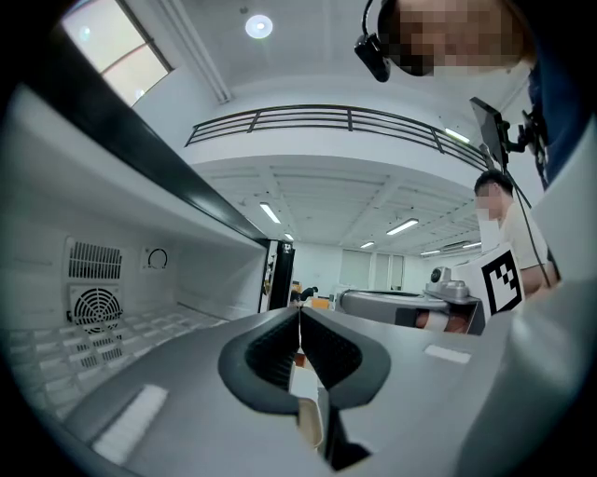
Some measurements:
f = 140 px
### Let me know the depth of pixel (259, 293).
A. 0.25 metres B. 0.39 metres
A.

### Let me know the depth of pixel (256, 124).
A. 1.94 metres B. 0.47 metres C. 0.96 metres D. 3.93 metres
A.

### Let me know the depth of pixel (196, 121).
A. 5.99 metres B. 3.62 metres C. 1.32 metres D. 2.19 metres
D.

### Let me know the depth of pixel (319, 222).
A. 6.26 metres B. 4.21 metres C. 13.81 metres D. 9.29 metres
B.

### Let me know the depth of pixel (315, 309).
A. 0.33 metres B. 0.15 metres C. 0.10 metres D. 0.22 metres
C.

### Let me know the depth of pixel (229, 317).
A. 0.05 metres B. 0.02 metres C. 0.11 metres D. 0.24 metres
D.

### Tell me how far into the scene pixel (345, 190) sits, measured from the camera.
A. 2.45 metres B. 1.27 metres
A.

